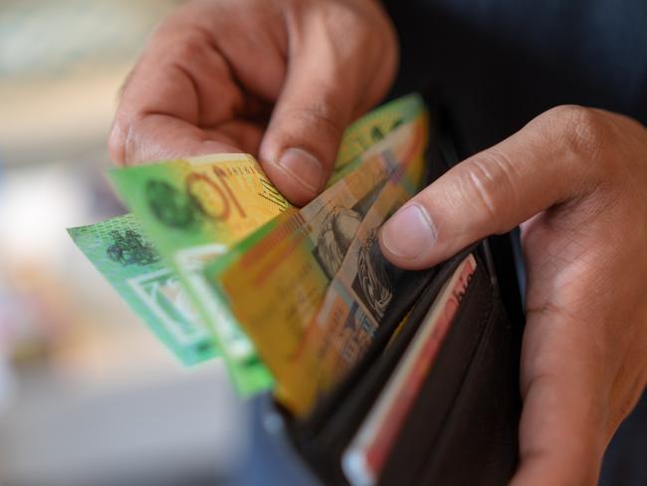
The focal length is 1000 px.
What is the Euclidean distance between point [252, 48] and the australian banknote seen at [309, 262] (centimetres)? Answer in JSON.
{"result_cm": 18.1}
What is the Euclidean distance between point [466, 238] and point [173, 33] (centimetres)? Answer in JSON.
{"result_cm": 19.4}
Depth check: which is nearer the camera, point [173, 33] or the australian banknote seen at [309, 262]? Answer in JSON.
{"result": "australian banknote seen at [309, 262]"}
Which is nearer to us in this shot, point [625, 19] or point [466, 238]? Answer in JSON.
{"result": "point [466, 238]"}
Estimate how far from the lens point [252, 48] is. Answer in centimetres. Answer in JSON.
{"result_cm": 49.4}
